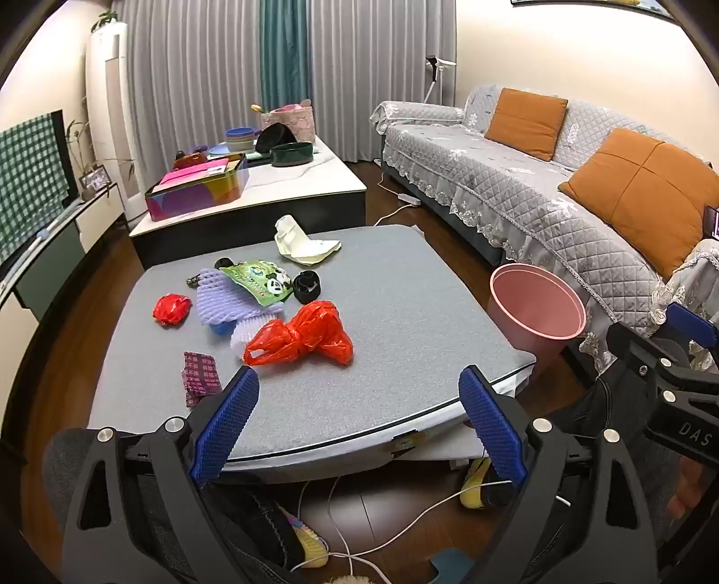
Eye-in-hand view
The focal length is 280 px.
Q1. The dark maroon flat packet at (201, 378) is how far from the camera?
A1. Measured from the camera, the dark maroon flat packet at (201, 378) is 0.314 m away.

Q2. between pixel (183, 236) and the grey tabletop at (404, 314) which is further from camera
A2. Seen from the camera, of pixel (183, 236) and the grey tabletop at (404, 314) the further one is pixel (183, 236).

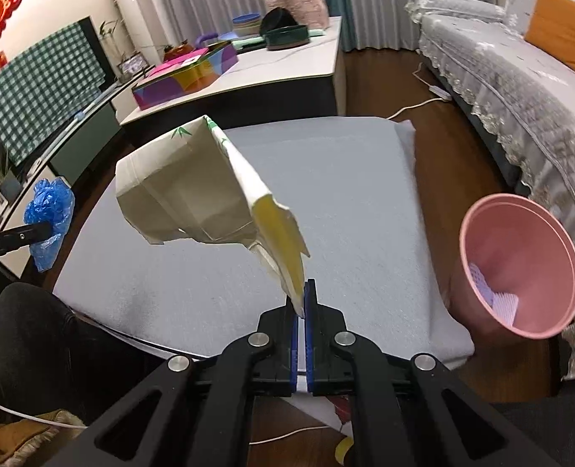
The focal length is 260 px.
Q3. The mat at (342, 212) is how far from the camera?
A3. Measured from the camera, the mat at (342, 212) is 0.334 m away.

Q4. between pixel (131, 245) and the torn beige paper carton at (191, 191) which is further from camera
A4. Seen from the camera, of pixel (131, 245) and the torn beige paper carton at (191, 191) the further one is pixel (131, 245).

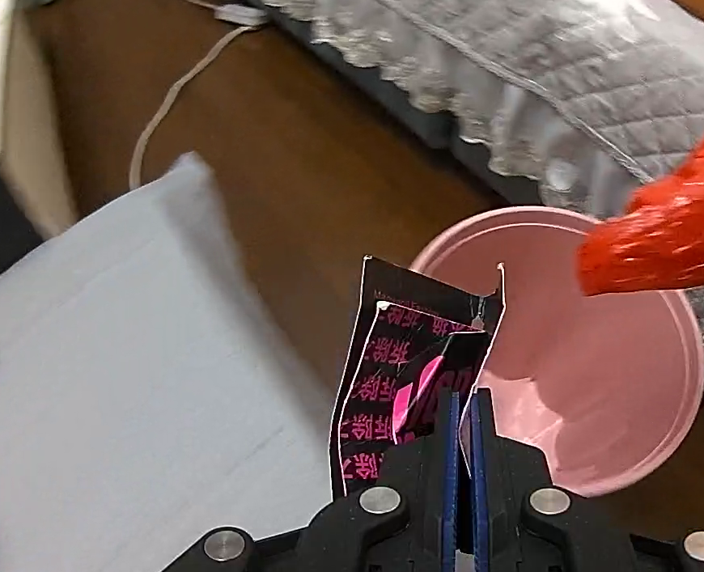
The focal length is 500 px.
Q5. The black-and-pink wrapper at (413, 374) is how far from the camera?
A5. Measured from the camera, the black-and-pink wrapper at (413, 374) is 0.128 m away.

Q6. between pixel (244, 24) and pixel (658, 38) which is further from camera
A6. Seen from the camera, of pixel (244, 24) and pixel (658, 38) the further one is pixel (244, 24).

